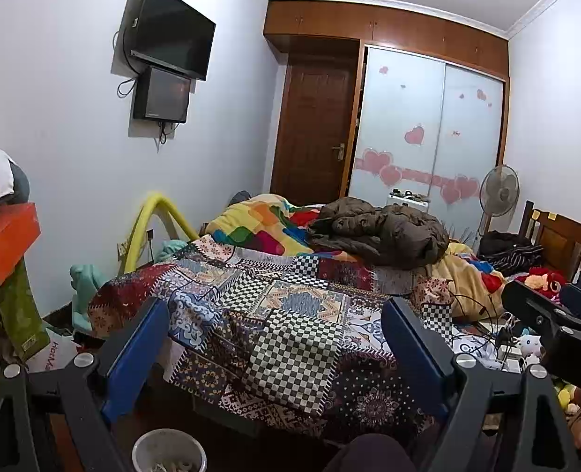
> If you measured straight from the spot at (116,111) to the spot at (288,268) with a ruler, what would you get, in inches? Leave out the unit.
44.0
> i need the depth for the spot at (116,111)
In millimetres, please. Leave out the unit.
1135
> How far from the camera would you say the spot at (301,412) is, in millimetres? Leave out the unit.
567
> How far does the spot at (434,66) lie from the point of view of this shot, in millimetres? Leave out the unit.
2138
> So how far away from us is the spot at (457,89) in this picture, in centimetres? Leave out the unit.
214.9
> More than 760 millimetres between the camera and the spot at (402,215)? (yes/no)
Yes.
